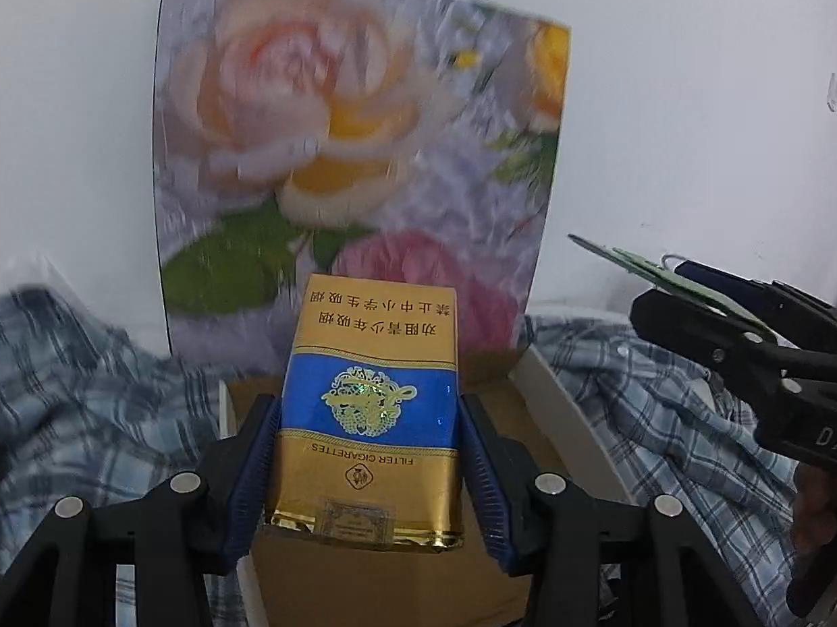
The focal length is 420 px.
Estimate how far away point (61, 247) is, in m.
0.278
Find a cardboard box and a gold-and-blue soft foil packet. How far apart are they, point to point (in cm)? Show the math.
Cardboard box: at (325, 609), depth: about 17.9 cm
Gold-and-blue soft foil packet: at (366, 454), depth: about 10.1 cm
Difference in the image plane: about 13.3 cm
Depth difference = 17.9 - 10.1 = 7.8 cm
Straight-line distance = sqrt(difference in the image plane^2 + depth difference^2) = sqrt(13.3^2 + 7.8^2) = 15.4 cm
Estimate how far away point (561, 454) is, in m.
0.277
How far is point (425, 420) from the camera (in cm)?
10.9
